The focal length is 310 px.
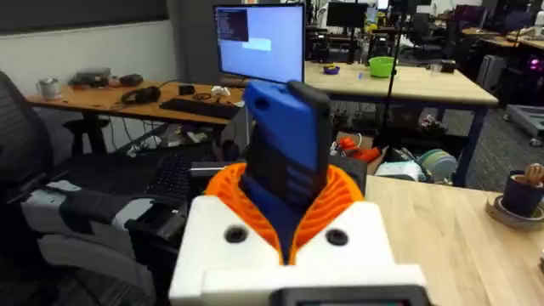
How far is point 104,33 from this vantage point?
2.170 metres

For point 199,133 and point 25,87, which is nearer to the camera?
point 25,87

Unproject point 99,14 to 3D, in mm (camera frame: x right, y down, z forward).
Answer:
(-1198, -912, 2119)

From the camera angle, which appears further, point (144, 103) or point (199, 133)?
point (199, 133)

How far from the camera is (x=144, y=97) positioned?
5.270ft

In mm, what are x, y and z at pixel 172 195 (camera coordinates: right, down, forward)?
(-243, 113, 738)

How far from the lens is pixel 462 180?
224.3 cm

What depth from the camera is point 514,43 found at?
14.133 feet

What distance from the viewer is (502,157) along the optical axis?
290.6 cm

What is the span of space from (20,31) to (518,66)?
5481mm

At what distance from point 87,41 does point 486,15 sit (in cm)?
583.1

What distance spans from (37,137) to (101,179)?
435mm

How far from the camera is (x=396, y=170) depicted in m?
0.943

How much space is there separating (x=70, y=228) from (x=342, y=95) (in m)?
1.889

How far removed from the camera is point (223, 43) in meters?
1.587

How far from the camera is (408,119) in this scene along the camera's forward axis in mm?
2399

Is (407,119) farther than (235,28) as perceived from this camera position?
Yes

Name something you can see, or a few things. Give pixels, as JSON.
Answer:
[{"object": "screwdriver", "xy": [285, 161]}]
